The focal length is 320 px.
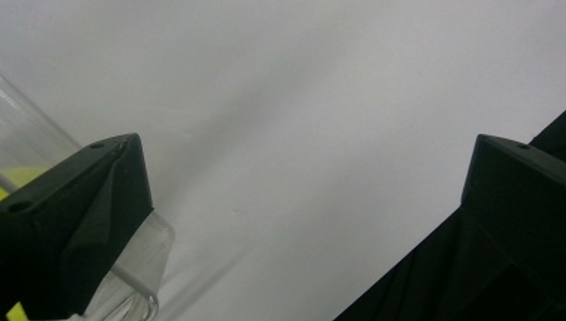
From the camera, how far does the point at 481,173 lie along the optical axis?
0.084m

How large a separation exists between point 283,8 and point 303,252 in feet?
0.508

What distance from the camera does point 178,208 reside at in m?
0.195

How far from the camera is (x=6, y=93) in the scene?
0.550ft

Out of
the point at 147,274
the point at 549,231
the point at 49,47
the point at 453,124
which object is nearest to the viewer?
the point at 549,231

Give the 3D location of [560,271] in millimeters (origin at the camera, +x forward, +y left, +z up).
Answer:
(63, -57, -23)

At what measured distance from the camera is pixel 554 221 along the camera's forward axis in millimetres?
64

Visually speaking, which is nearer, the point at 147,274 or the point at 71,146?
the point at 71,146

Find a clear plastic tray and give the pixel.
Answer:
[138, 312]

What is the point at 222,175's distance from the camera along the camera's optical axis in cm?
19.7

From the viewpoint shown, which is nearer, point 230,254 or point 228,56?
point 228,56

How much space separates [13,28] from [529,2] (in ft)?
1.024

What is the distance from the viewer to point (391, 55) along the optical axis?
20.3cm

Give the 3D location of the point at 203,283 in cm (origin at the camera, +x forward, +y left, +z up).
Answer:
(20.7, 5.1, -8.0)

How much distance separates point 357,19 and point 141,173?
16.4cm

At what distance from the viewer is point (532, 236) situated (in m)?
0.069

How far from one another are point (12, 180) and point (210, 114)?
0.110m

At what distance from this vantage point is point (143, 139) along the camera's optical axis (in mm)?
184
